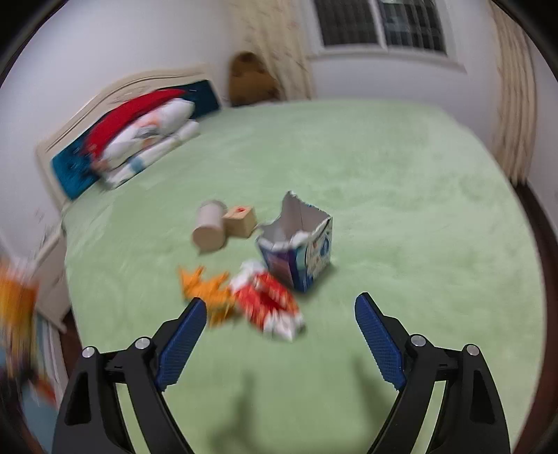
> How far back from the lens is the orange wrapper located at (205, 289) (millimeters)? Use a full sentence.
The estimated depth of the orange wrapper located at (205, 289) from the camera is 220 mm.
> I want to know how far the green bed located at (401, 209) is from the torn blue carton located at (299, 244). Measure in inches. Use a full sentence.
The direct distance between the green bed located at (401, 209) and the torn blue carton located at (299, 244) works out to 8.1 in.
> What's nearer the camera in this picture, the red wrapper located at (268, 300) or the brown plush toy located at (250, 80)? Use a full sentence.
Comparing the red wrapper located at (268, 300) with the brown plush toy located at (250, 80), the nearer to the camera is the red wrapper.
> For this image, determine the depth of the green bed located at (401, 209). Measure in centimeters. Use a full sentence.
The range from the camera to the green bed located at (401, 209) is 28.7 cm.
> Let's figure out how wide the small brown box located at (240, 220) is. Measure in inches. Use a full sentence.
The real-world width of the small brown box located at (240, 220) is close to 1.9 in.
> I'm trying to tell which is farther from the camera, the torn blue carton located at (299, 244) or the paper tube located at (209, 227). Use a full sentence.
In terms of distance to the camera, between the torn blue carton located at (299, 244) and the paper tube located at (209, 227) the larger belongs to the paper tube.
